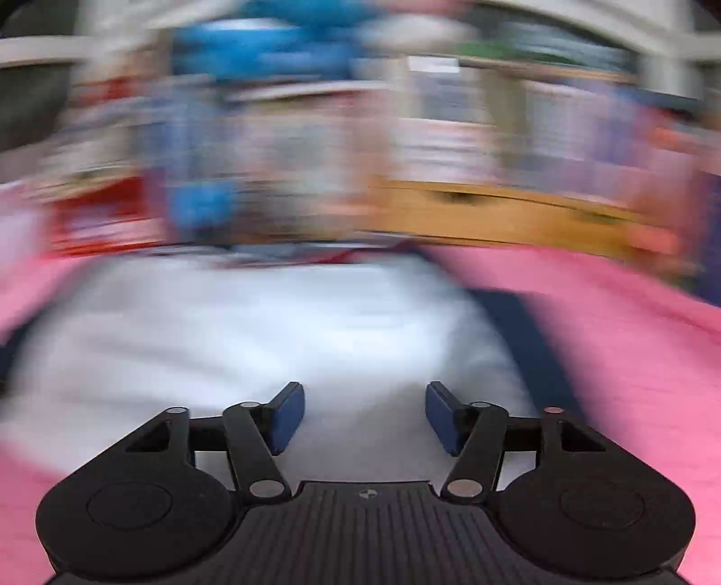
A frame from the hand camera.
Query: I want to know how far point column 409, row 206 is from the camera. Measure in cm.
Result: Somewhere near 46.1 cm.
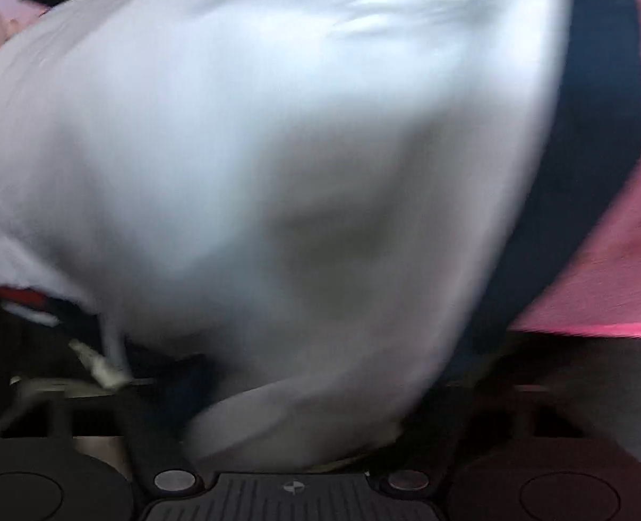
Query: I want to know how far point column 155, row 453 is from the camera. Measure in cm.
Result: Somewhere near 6.2 cm.
